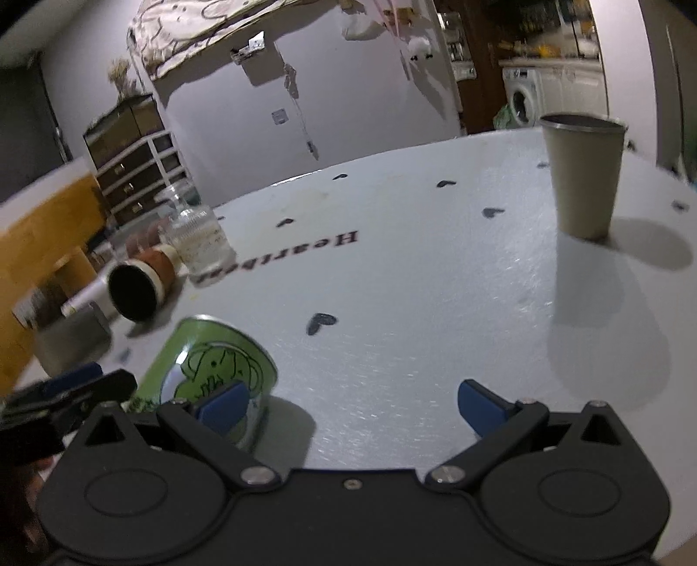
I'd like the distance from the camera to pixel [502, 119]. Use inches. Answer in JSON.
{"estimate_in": 100.7}
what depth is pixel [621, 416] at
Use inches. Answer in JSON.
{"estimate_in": 4.6}
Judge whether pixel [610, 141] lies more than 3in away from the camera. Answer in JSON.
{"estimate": true}
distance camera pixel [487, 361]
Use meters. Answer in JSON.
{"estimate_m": 0.178}
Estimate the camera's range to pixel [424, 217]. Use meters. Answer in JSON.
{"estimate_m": 0.340}
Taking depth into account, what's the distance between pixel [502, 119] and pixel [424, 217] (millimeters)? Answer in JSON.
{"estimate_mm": 3096}
